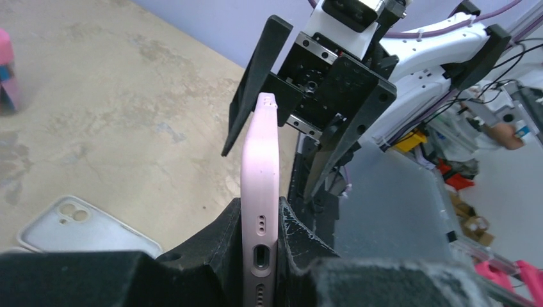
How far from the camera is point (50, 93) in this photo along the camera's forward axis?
44.5 centimetres

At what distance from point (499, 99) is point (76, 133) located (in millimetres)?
974

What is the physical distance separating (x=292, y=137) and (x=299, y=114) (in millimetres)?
405

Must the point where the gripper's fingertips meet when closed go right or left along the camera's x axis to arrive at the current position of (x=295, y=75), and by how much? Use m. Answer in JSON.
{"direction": "right", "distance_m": 0.027}

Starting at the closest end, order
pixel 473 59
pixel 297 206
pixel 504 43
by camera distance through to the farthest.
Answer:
pixel 504 43 → pixel 473 59 → pixel 297 206

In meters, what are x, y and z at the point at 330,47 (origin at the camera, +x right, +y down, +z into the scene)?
(0.049, -0.097, 0.245)

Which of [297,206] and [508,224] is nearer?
[297,206]

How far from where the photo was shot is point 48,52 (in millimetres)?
489

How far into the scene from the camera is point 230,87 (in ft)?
2.297

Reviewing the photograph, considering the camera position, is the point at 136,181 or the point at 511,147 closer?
the point at 136,181

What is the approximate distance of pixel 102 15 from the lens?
618mm

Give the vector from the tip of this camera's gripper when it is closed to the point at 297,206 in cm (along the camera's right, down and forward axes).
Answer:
(5.2, 7.8, 41.6)

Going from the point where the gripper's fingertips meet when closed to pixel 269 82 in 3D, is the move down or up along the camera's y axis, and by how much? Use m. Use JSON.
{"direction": "up", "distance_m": 0.096}

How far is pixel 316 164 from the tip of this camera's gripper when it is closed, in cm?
12.3

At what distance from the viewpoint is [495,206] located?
7.789ft

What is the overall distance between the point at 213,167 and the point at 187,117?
127mm

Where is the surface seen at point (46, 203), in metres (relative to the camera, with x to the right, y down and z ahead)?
(-0.295, 0.061, 0.351)

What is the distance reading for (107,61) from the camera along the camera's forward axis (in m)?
0.544

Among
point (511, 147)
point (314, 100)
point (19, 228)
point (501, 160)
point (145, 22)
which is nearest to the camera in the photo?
point (314, 100)

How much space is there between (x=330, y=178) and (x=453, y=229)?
0.461 metres

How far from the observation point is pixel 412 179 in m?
0.881

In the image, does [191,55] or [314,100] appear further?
[191,55]

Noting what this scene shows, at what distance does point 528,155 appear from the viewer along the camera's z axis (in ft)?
7.640

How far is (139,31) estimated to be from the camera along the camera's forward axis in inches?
25.72

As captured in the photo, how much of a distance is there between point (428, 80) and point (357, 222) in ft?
1.073

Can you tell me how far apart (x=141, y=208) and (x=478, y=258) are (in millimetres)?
887

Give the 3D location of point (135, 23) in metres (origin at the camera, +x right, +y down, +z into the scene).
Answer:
(-0.339, -0.320, 0.659)
